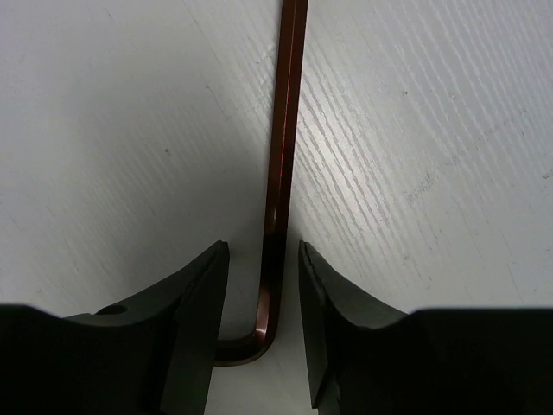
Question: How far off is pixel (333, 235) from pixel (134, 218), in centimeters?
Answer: 8.7 centimeters

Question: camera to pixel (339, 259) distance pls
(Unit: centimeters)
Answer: 15.3 centimeters

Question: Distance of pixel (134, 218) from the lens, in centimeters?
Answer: 14.6 centimeters

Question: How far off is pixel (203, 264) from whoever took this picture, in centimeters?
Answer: 11.4 centimeters

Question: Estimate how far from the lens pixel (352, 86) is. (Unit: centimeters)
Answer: 14.1 centimeters

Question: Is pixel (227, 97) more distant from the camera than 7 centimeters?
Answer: Yes

